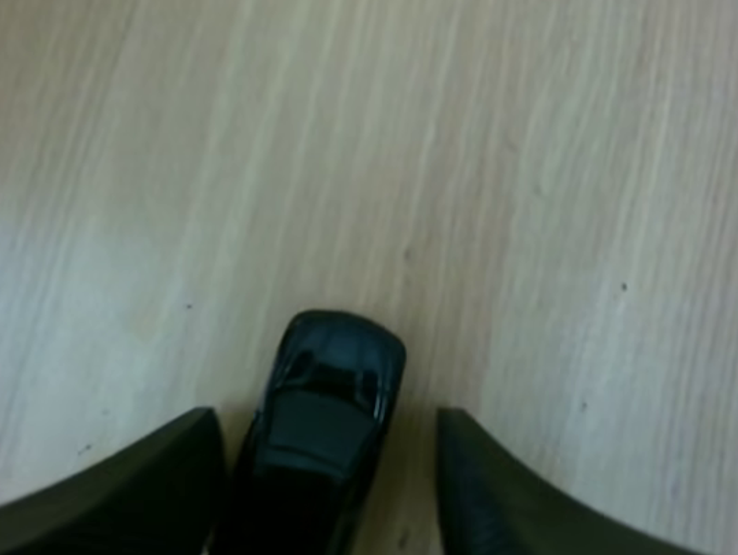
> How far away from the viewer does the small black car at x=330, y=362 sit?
10.8 cm
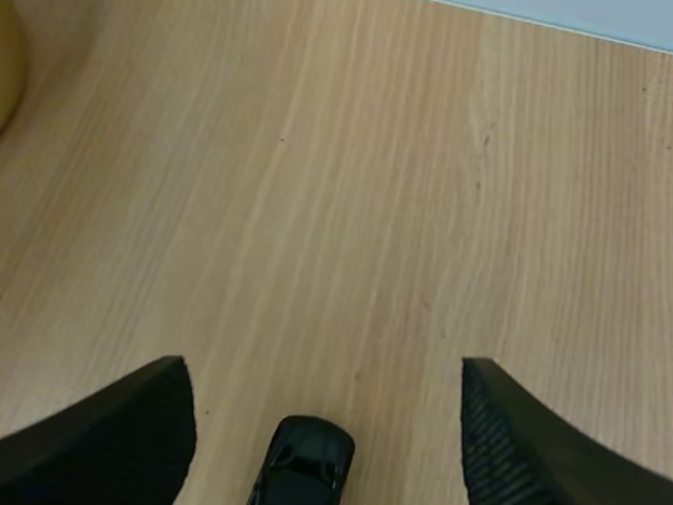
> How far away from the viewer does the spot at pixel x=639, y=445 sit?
20.1 cm
